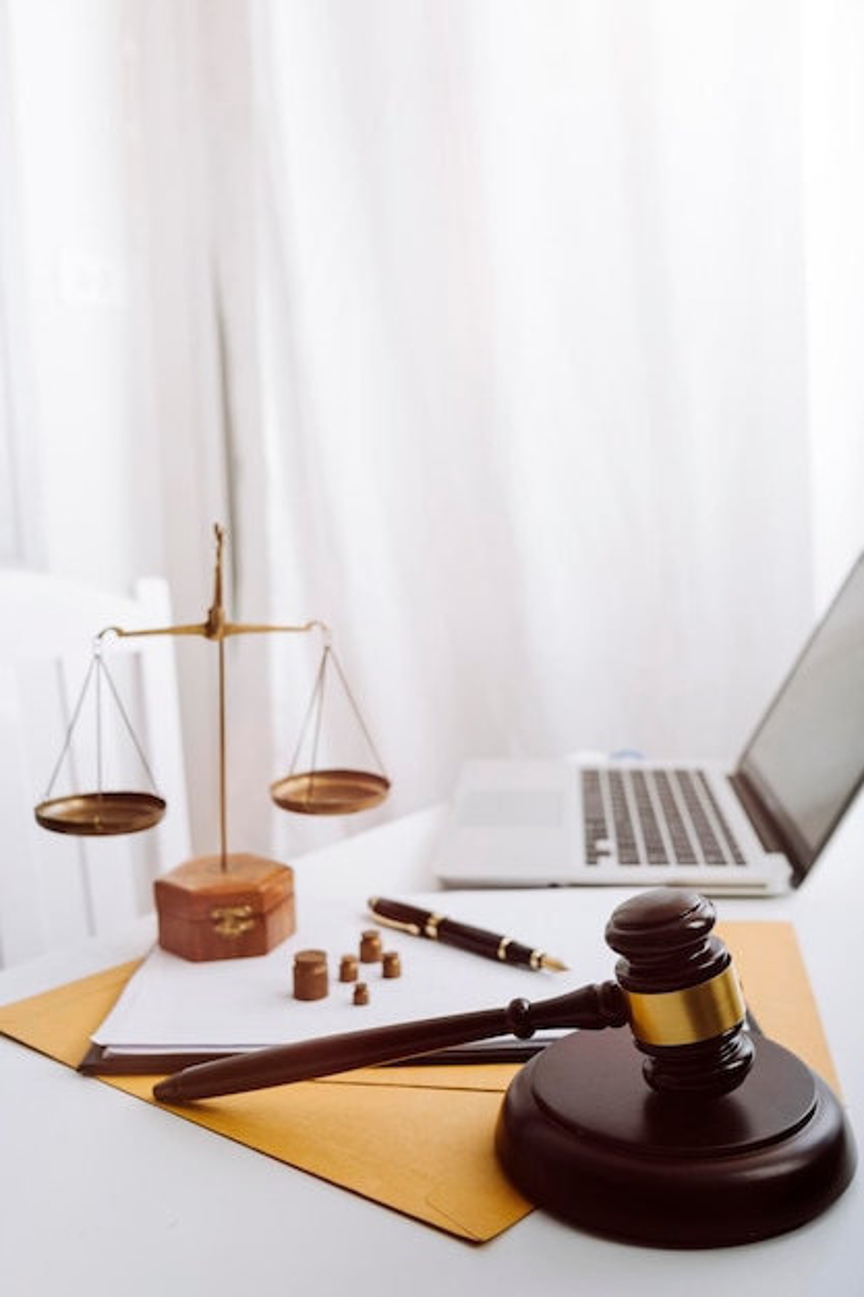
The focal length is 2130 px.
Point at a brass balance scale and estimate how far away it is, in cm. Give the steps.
Position in the image: (222, 879)
Opposite edges: (214, 958), (222, 531)
Span in the image = sqrt((222 - 214)^2 + (958 - 531)^2) = 427 px
Real span ≈ 20.5 cm
Depth = focal length * real span / span in the image = 2130 * 20.5 / 427 = 102.3 cm
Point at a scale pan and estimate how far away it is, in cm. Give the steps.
Position in the image: (100, 813)
Opposite edges: (36, 817), (164, 811)
Span in the image = sqrt((164 - 36)^2 + (817 - 811)^2) = 128 px
Real span ≈ 6.2 cm
Depth = focal length * real span / span in the image = 2130 * 6.2 / 128 = 103.2 cm
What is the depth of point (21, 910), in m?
1.302
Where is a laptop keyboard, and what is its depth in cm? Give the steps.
Position in the image: (655, 819)
Opposite edges: (583, 802), (734, 838)
Span in the image = sqrt((734 - 583)^2 + (838 - 802)^2) = 155 px
Real span ≈ 9.3 cm
Depth = focal length * real span / span in the image = 2130 * 9.3 / 155 = 127.8 cm
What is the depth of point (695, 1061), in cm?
80.0
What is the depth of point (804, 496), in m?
1.575
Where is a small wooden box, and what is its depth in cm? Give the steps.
Position in the image: (224, 906)
Opposite edges: (158, 916), (293, 898)
Span in the image = sqrt((293 - 158)^2 + (916 - 898)^2) = 136 px
Real span ≈ 6.5 cm
Depth = focal length * real span / span in the image = 2130 * 6.5 / 136 = 101.8 cm
